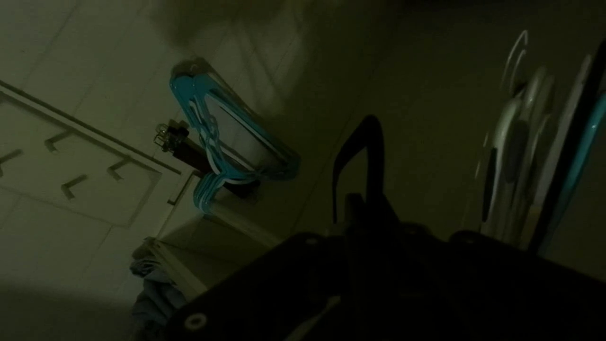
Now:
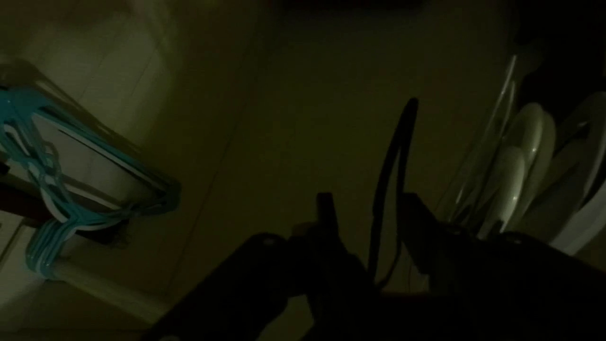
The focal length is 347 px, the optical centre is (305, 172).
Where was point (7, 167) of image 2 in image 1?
[188, 132]
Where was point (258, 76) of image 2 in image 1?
[375, 68]
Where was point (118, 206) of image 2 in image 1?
[253, 169]
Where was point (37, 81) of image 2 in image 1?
[208, 73]
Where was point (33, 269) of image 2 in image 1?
[197, 205]
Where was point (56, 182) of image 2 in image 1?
[215, 144]
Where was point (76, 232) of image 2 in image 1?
[225, 183]
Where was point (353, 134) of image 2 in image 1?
[462, 121]
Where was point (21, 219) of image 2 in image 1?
[192, 170]
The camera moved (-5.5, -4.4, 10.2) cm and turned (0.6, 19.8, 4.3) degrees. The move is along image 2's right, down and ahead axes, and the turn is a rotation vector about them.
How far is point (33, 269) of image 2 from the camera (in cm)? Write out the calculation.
Match in image 1: (197, 205)
Lens distortion: small
With the camera's turn undone = (197, 205) rotated by (-0.6, -19.8, -4.3) degrees = (46, 230)
Parallax in y = 230 - 269 = -39 px
Pixels from centre = 230 - 172 = 58 px
Depth = (focal length · move down - pixels from centre · move ahead) / parallax = (347 · (-4.4) - 58 · 10.2) / (-39) = (-1526.8 - 591.6) / (-39) = -2118.4 / (-39) = 54.3 cm
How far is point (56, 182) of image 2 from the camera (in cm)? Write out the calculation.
Match in image 1: (215, 144)
Lens distortion: small
With the camera's turn undone = (215, 144) rotated by (-0.6, -19.8, -4.3) degrees = (66, 156)
Parallax in y = 156 - 182 = -26 px
Pixels from centre = 156 - 172 = -16 px
Depth = (focal length · move down - pixels from centre · move ahead) / parallax = (347 · (-4.4) - (-16) · 10.2) / (-26) = (-1526.8 - (-163.2)) / (-26) = -1363.6 / (-26) = 52.4 cm
